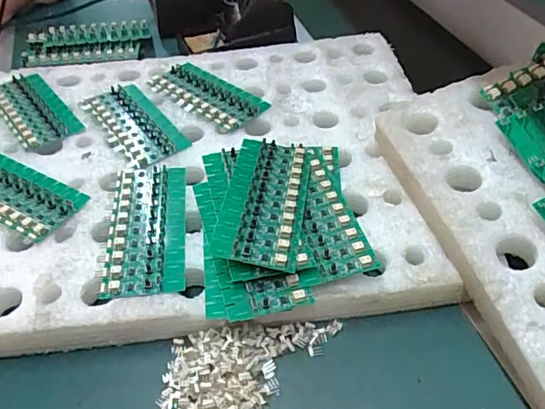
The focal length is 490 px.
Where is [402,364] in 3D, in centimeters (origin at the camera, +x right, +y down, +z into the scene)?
(9.5, 11.7, 36.3)

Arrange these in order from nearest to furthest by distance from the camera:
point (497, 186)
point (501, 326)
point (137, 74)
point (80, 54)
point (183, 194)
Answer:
point (501, 326) < point (497, 186) < point (183, 194) < point (137, 74) < point (80, 54)

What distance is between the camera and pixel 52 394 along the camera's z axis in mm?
350

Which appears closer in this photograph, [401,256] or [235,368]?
[235,368]

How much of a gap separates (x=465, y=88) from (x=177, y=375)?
1.137 feet

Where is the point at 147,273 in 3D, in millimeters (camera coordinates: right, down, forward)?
(-97, 53, 381)

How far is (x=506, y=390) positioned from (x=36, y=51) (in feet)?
2.17

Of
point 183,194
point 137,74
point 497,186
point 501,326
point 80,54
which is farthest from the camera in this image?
point 80,54

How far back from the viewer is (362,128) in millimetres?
497

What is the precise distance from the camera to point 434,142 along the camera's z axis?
41.8 centimetres

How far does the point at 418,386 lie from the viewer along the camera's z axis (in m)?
0.35

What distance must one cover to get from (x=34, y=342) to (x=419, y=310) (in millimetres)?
292

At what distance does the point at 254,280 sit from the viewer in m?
0.35

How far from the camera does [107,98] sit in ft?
1.78

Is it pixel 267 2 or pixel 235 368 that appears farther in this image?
pixel 267 2

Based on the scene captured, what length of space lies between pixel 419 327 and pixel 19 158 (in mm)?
401

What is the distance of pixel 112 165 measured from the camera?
1.543ft

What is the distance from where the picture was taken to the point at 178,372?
0.35 m

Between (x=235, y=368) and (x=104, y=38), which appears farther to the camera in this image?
(x=104, y=38)

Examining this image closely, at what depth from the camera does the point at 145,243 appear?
39.9 centimetres

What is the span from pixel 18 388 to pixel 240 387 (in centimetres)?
16.2

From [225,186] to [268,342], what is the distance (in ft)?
0.43

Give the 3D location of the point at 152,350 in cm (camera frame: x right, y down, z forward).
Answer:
(-9.1, 11.1, 37.3)
